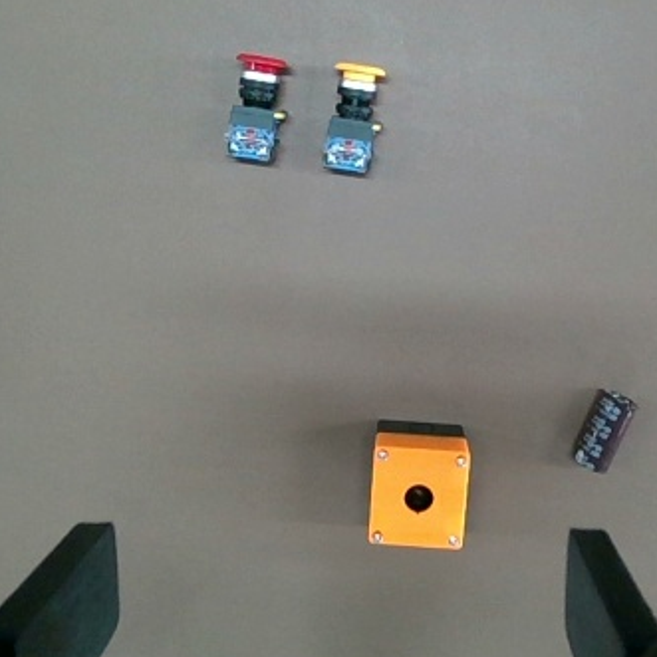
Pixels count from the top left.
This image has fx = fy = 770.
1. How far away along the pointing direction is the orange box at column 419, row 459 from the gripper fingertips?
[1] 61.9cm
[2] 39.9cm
[2]
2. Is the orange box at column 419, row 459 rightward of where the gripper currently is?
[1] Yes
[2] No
[1]
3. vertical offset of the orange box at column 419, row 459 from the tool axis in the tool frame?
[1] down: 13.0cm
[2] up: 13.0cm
[1]
